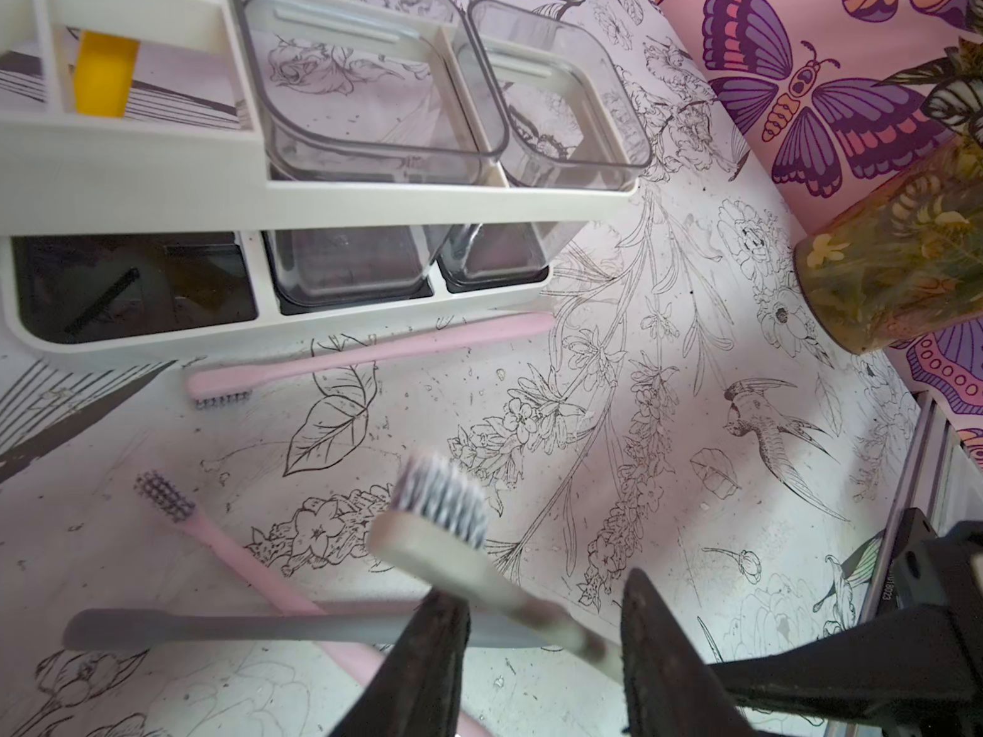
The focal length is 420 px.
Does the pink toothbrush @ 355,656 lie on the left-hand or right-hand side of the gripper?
left
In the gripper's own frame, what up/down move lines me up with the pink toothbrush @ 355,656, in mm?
81 mm down
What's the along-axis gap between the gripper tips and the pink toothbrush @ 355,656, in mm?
roughly 32 mm
